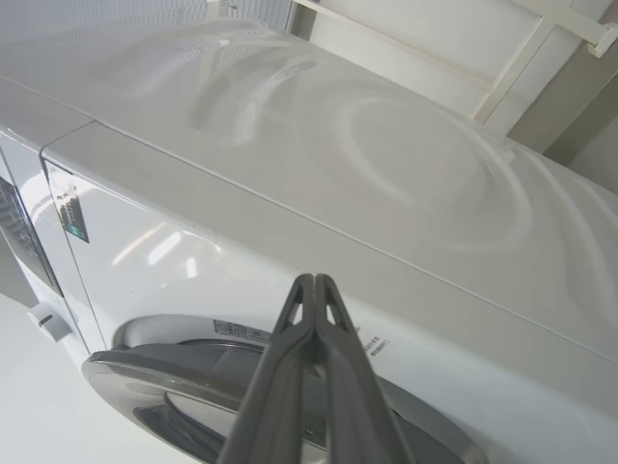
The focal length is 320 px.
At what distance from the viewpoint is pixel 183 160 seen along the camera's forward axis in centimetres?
20.8

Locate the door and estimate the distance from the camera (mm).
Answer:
[177, 374], 225 mm

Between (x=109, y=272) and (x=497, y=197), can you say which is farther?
(x=497, y=197)

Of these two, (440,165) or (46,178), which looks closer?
(46,178)

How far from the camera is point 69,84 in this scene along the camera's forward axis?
8.85 inches

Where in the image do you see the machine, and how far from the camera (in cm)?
(344, 162), 26.7 cm

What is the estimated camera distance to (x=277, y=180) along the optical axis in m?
0.222

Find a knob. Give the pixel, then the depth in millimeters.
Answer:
(46, 321), 364 millimeters

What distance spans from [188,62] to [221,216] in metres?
0.194

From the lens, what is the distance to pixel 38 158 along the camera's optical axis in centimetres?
18.7

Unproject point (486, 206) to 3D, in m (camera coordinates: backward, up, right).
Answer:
(-0.298, 0.024, 0.165)

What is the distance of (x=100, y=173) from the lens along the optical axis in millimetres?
183

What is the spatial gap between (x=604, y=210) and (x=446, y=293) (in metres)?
0.355

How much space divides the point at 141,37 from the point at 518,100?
85.1cm

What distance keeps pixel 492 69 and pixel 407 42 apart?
212mm

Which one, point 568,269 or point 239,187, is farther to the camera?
point 568,269

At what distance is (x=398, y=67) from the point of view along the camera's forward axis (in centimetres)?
80.9

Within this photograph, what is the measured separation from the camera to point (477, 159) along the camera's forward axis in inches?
14.28

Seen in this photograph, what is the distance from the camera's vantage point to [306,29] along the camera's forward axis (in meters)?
0.802

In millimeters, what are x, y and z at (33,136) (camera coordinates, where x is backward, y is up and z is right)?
(-187, 58, -169)
